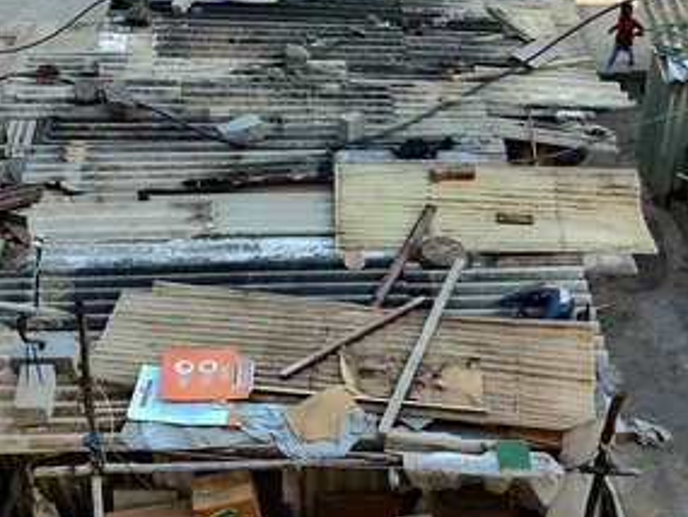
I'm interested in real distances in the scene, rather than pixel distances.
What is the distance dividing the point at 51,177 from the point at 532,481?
5.90m

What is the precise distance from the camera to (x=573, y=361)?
25.8 ft

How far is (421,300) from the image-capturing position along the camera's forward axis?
8.43m

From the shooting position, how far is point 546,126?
36.0ft

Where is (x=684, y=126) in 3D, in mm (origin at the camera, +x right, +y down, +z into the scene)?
(4954, -1893, 13843)

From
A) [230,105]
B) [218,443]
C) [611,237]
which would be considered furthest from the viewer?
[230,105]

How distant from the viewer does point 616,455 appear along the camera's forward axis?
10.9 meters

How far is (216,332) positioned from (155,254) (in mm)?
1405

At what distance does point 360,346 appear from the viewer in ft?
26.6

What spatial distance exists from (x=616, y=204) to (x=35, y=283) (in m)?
5.73

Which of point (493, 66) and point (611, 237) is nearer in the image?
point (611, 237)

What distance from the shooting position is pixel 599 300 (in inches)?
519

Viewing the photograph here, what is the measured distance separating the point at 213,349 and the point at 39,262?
224 centimetres

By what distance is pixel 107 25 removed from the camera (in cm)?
1268

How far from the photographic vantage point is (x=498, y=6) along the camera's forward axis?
1297 cm

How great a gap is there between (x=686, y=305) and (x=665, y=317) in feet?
1.41

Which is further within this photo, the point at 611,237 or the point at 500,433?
the point at 611,237

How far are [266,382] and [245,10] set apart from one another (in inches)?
269

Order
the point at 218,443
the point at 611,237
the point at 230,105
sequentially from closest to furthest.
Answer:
the point at 218,443
the point at 611,237
the point at 230,105

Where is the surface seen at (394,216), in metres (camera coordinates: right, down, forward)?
(0.51, -0.41, 9.44)

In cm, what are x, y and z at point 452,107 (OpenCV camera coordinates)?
(127, -173, 1115)

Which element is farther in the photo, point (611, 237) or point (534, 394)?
point (611, 237)

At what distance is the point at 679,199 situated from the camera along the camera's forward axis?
14.5 m
